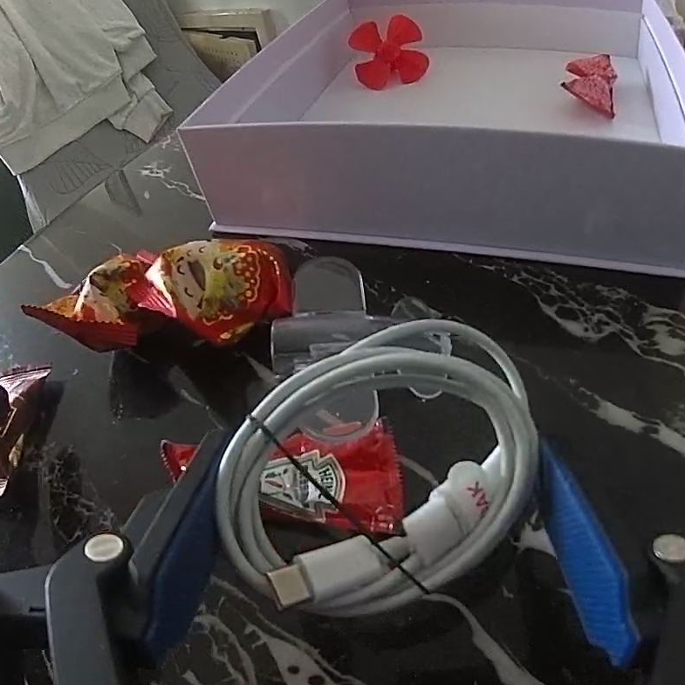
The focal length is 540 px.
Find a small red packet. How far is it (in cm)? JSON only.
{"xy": [221, 290], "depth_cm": 18.5}
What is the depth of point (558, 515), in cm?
9.7
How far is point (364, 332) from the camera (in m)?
0.171
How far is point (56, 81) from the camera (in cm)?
71.2
